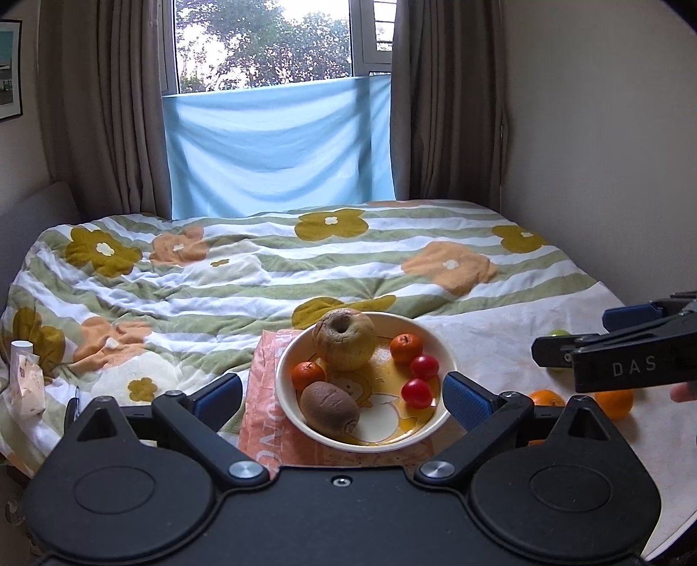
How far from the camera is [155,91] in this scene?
1044 millimetres

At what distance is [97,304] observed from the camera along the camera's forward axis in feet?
2.582

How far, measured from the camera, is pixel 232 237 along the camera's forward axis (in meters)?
1.102

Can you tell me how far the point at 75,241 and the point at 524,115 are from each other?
1.890 metres

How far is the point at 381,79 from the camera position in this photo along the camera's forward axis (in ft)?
4.293

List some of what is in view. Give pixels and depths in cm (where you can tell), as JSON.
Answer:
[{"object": "flowered quilt", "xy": [262, 270], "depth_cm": 95.8}, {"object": "wall", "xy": [610, 153]}, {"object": "cream bowl", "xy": [442, 414]}, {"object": "big yellowish apple", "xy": [344, 340], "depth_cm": 34.5}, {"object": "kiwi", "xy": [330, 408], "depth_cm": 29.6}, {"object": "blue window cloth", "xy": [279, 148]}]

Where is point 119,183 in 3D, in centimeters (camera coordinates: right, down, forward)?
(-103.9, -55.9, 117.9)

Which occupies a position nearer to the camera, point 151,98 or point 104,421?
point 104,421

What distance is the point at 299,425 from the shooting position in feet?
0.944

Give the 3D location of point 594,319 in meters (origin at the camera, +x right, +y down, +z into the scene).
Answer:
(0.431, 0.029, 0.430)

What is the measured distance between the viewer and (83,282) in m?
0.804

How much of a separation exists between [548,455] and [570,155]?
1357 mm

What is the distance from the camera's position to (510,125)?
1232 mm

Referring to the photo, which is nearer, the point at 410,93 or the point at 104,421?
the point at 104,421

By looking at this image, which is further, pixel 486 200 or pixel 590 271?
pixel 486 200

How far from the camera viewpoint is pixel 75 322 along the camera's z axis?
2.245 ft

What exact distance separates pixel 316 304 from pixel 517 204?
116.7cm

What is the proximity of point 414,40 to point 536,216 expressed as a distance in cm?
97.7
